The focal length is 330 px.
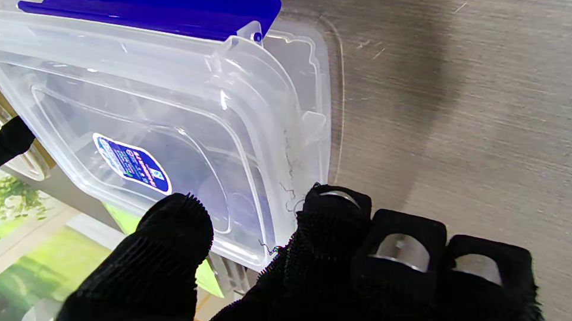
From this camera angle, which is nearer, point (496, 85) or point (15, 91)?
point (496, 85)

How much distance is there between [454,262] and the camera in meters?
0.094

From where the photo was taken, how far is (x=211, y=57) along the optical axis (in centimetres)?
11.7

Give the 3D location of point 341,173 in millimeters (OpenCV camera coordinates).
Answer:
(37, 9, 215)

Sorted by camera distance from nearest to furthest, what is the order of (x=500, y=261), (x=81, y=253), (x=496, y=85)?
1. (x=500, y=261)
2. (x=496, y=85)
3. (x=81, y=253)

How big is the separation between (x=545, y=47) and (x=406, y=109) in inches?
2.31

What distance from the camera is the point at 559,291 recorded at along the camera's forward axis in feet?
0.622

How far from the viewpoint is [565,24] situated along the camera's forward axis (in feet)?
0.365

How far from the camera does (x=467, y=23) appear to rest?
0.413 ft

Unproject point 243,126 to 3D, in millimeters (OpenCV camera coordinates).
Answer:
(-19, -15, 149)

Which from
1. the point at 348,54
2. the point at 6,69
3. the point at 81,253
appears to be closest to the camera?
the point at 348,54

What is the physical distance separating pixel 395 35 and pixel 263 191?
97 mm

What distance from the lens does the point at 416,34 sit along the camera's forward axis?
13.8 cm

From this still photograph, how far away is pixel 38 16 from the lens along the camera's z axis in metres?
0.162

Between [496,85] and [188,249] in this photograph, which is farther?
[496,85]

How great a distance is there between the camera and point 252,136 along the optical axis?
151 mm

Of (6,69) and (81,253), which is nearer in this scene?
(6,69)

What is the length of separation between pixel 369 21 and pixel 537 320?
0.404ft

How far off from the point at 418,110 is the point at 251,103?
0.082 metres

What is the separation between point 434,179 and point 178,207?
13.8cm

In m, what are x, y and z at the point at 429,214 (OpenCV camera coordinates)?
(0.090, 0.034, 0.201)

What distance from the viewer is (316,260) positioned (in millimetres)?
101

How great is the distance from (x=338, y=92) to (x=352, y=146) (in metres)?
0.036
